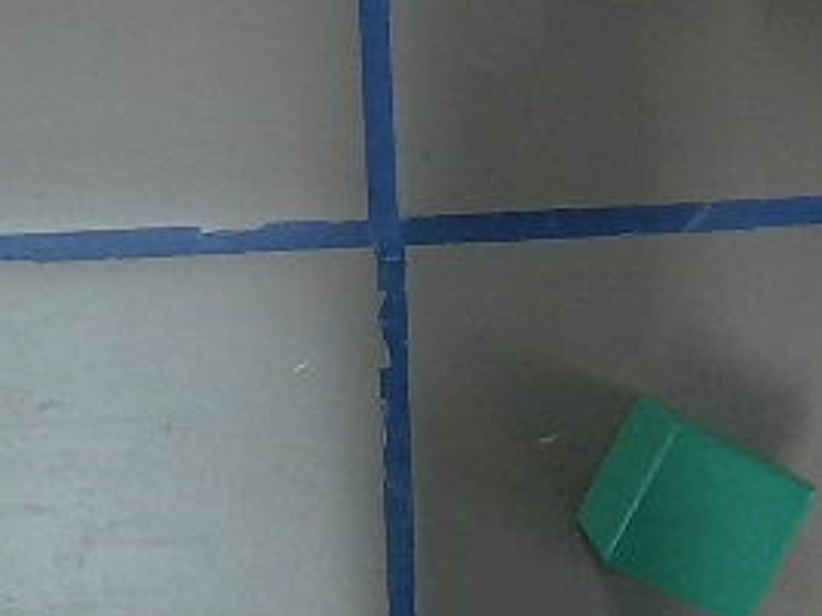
Question: Is the width of the green cube above 3.2 inches? Return JSON.
Answer: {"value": false}

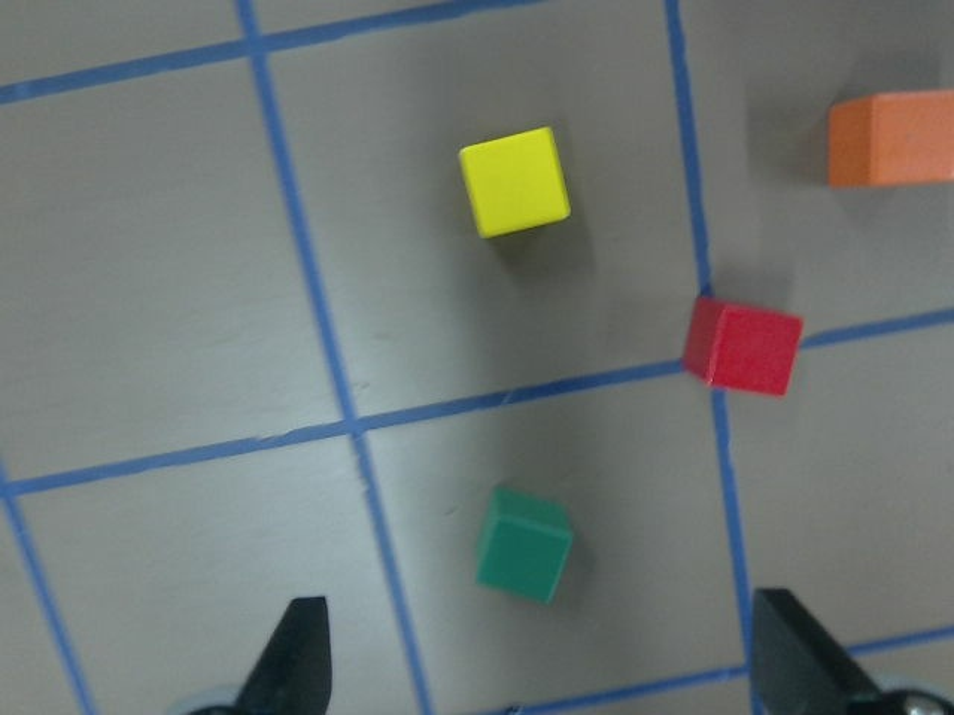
Question: Is the width of the red block at <740, 346> above 4 inches? Return JSON.
Answer: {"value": false}

